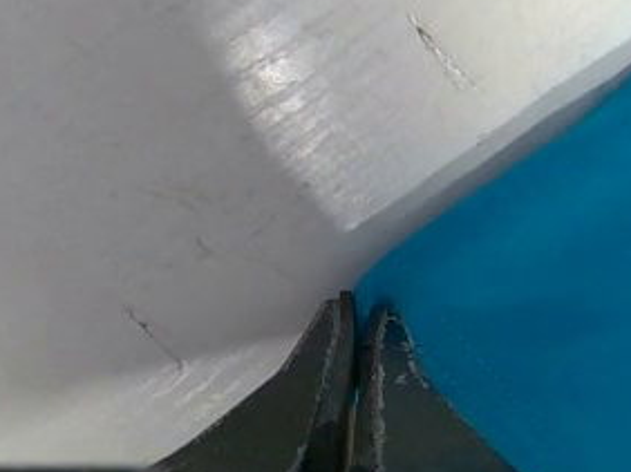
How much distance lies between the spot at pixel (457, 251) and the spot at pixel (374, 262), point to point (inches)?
0.6
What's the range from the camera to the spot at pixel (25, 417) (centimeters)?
14.8
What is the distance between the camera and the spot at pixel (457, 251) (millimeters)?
153
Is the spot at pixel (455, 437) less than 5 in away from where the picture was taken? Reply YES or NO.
YES
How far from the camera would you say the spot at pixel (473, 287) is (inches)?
6.2
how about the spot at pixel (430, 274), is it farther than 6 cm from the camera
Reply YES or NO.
YES
